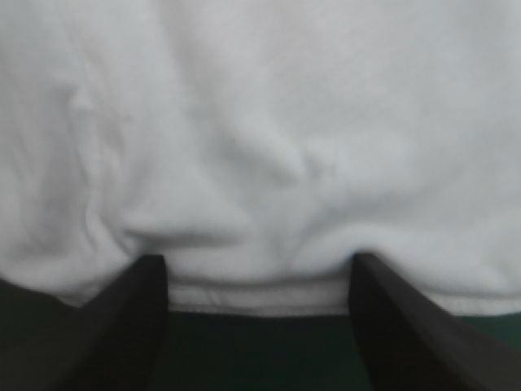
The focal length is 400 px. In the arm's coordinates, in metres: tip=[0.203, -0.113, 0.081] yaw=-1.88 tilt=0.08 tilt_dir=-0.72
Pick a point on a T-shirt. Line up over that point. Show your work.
T-shirt: at (260, 147)
Where the gripper would land: (262, 281)
Offset right in the picture ≈ 0.001 m
Offset up in the picture ≈ 0.040 m
Picture right, in the arm's axes = (cos(yaw), sin(yaw)) = (cos(-1.88), sin(-1.88)) = (-0.304, -0.953)
Picture up, in the arm's axes = (-sin(yaw), cos(yaw)) = (0.953, -0.304)
Move = offset right · picture right + offset up · picture up = 0.001 · (-0.304, -0.953) + 0.040 · (0.953, -0.304) = (0.038, -0.013) m
New position = tip + move = (0.203, -0.113) + (0.038, -0.013) = (0.241, -0.126) m
Distance to move = √(0.038² + (-0.013)²) = 0.040 m
Lined up before moving (within 0.02 m)? 0.040 ≥ 0.02, so no
